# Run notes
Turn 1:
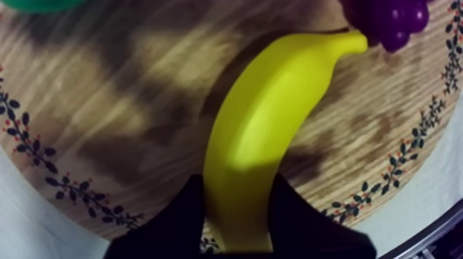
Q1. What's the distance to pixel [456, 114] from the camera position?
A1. 17.1 centimetres.

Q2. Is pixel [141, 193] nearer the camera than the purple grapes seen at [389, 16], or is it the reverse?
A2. The purple grapes seen at [389, 16].

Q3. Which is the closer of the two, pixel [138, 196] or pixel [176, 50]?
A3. Pixel [176, 50].

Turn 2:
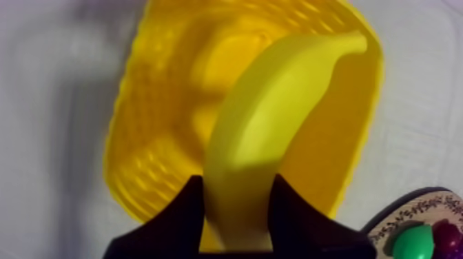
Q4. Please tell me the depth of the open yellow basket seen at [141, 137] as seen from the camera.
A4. 22.3 centimetres.

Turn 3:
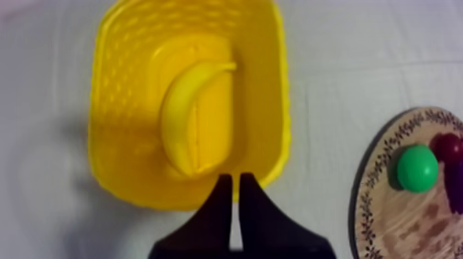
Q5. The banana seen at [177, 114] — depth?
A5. 31.3 centimetres.

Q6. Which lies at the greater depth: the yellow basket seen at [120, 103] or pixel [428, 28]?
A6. Pixel [428, 28].

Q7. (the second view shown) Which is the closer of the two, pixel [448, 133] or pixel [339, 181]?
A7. Pixel [339, 181].

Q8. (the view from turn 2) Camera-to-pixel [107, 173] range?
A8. 18.2 centimetres.

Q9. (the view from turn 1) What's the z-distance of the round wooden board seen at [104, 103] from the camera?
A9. 12.8 centimetres.

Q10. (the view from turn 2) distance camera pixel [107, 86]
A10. 27.8 centimetres.

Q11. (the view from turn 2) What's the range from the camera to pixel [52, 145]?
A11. 28.3 centimetres.

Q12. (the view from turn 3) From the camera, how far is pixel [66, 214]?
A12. 31.2 centimetres.

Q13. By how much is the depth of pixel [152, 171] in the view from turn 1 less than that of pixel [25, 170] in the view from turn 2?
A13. 13.6 centimetres.

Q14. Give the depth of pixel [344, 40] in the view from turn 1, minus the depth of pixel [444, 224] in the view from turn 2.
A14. -20.1 centimetres.

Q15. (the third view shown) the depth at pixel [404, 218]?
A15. 33.9 centimetres.

